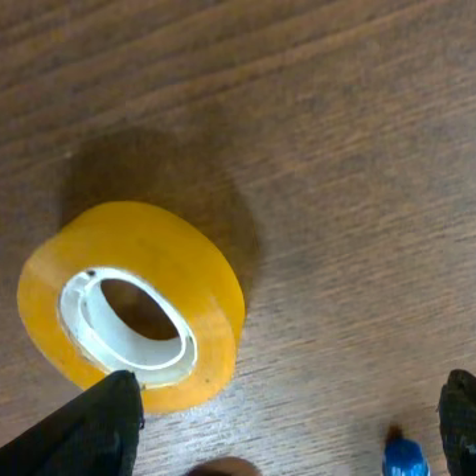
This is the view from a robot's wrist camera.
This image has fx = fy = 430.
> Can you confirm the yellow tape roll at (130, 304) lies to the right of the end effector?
No
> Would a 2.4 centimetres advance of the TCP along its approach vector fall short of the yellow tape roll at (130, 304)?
Yes
